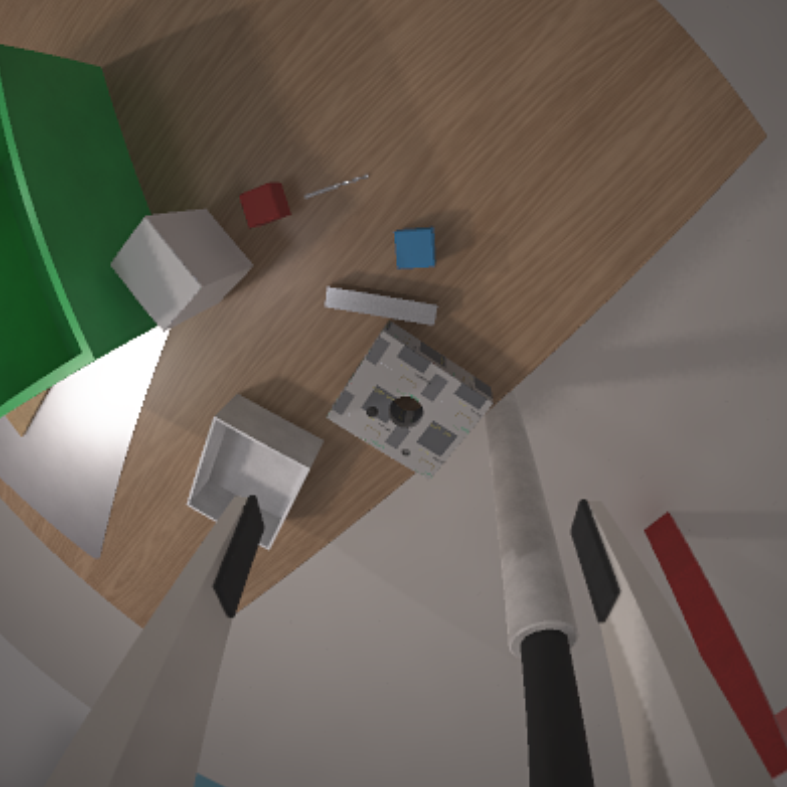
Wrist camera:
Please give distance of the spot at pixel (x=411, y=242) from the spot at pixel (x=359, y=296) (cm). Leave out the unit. 6.3
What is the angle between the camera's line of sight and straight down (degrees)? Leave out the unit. 25
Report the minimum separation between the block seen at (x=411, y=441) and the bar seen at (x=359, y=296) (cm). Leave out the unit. 0.8
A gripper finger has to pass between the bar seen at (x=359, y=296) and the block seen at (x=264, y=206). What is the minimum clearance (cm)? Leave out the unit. 6.8
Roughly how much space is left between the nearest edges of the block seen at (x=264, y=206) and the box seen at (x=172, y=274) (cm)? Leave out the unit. 2.9
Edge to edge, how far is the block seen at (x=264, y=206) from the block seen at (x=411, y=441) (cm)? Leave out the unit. 12.3
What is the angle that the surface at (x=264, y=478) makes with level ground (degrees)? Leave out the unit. 0
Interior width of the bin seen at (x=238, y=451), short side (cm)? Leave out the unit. 9.2
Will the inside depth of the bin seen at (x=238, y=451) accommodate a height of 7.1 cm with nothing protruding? no
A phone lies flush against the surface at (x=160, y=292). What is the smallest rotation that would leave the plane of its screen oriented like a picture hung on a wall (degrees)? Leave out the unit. 90
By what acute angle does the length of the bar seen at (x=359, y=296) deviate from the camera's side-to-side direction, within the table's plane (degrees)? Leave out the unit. 8
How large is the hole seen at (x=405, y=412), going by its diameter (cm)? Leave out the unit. 3.0
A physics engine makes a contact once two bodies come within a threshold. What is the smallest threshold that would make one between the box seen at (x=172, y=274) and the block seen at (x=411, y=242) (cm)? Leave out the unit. 12.9
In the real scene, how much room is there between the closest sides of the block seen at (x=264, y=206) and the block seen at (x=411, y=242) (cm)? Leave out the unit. 9.1
